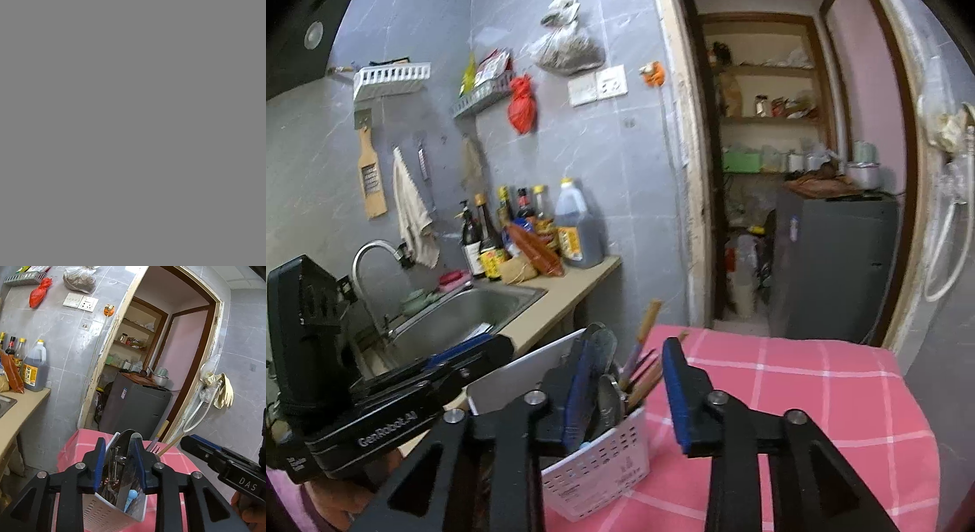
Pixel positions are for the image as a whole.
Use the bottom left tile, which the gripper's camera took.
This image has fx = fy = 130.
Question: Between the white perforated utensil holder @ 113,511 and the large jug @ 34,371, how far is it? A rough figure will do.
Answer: Approx. 0.62 m.

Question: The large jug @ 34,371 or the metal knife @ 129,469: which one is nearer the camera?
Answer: The metal knife.

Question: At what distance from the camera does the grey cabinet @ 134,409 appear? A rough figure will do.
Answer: Approx. 1.25 m.

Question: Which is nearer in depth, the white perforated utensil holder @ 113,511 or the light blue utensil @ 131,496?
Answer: The white perforated utensil holder.

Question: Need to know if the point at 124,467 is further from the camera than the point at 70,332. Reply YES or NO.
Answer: NO.

